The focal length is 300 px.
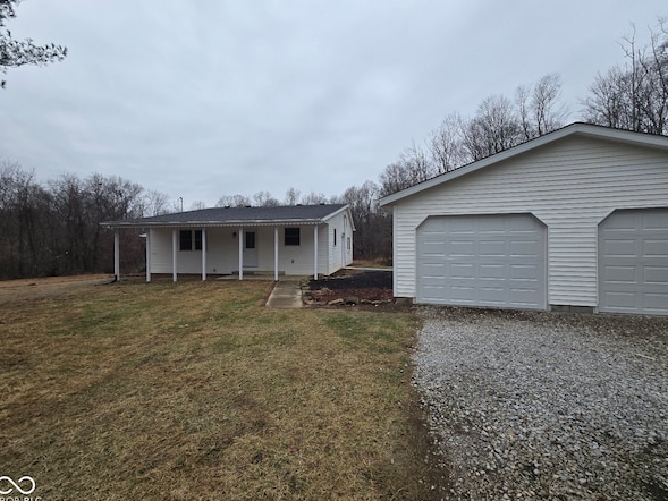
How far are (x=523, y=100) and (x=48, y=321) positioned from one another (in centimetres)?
2566

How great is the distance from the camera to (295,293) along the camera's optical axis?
1010 centimetres

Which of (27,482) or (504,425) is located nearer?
(27,482)

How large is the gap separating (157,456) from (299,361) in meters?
2.18

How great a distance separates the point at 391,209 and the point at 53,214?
25.2 metres

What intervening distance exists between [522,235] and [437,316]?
281 cm

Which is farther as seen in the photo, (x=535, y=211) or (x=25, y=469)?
(x=535, y=211)

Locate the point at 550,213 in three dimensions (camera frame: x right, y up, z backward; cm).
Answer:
(496, 86, -679)

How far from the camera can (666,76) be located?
1302 cm

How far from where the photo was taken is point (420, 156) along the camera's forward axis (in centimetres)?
2530

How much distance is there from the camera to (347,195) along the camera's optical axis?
3498 cm

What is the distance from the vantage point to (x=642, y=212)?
6233mm

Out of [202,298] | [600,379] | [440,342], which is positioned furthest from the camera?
[202,298]

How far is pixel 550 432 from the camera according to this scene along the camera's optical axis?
8.70 feet

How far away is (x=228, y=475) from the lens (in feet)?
7.12

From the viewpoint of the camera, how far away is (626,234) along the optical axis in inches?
249

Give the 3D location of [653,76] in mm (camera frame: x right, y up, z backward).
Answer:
(14864, 8121, -13576)

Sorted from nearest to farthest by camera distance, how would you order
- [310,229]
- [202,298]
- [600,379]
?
[600,379] < [202,298] < [310,229]

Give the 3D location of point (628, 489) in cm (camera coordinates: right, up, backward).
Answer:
(197, -159, -201)

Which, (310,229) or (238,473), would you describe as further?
(310,229)

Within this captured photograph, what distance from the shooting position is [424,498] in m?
1.97

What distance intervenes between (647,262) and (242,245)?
12.6m

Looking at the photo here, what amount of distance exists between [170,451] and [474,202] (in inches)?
292
